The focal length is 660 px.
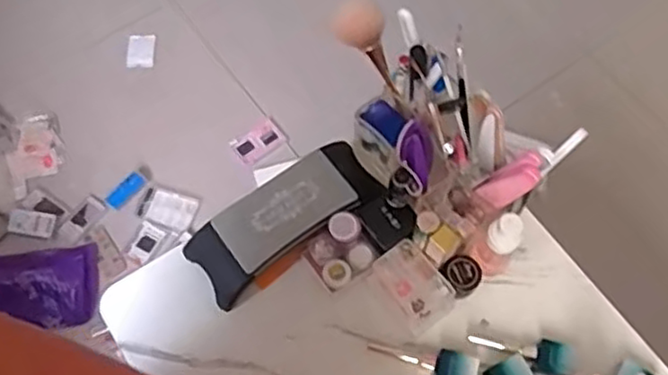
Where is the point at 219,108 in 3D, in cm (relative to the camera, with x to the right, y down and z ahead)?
(-28.2, -19.5, 163.5)

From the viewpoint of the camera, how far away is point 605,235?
1.76 m

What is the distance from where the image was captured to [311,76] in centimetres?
158.6

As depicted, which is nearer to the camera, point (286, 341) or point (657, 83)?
point (286, 341)

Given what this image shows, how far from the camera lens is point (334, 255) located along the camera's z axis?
69.1cm

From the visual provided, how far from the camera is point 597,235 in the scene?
5.786 feet

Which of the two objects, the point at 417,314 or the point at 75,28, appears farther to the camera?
the point at 75,28

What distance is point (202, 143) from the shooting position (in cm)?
159.8

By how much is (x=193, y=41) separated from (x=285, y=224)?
122.1 cm

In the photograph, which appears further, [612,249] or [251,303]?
[612,249]

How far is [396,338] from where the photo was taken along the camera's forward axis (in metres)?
0.67

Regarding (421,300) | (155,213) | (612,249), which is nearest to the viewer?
(421,300)

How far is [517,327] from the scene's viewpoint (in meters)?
0.69

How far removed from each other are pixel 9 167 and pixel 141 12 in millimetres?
540

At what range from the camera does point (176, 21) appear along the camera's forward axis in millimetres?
1798

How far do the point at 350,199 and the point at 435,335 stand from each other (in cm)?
16.3

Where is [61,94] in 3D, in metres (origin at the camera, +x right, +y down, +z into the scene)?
(-0.675, -0.230, 1.646)

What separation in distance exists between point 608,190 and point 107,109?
1.31 metres

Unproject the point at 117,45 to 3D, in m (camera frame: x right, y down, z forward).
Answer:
(-0.555, -0.364, 1.701)

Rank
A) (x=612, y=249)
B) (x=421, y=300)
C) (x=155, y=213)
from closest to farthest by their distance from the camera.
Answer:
(x=421, y=300)
(x=155, y=213)
(x=612, y=249)

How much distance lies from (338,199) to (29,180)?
1.12 m

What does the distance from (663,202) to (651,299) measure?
0.26 metres

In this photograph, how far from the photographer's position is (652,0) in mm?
1863
